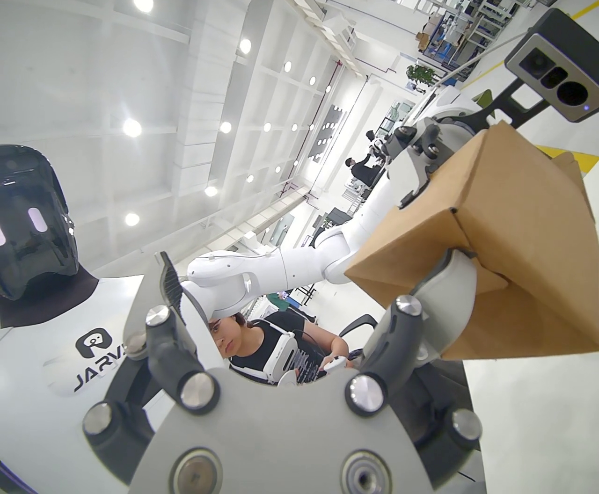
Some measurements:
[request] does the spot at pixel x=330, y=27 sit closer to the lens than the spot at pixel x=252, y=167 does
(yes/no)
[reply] Yes
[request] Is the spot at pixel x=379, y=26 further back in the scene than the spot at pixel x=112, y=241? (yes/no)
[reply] No
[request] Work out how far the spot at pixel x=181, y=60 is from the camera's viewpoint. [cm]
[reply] 322
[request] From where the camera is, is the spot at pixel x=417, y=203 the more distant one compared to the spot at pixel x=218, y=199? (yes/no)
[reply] No
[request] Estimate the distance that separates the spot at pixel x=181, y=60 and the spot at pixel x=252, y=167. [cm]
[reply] 239
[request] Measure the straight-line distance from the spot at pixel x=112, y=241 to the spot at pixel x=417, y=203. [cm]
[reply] 488
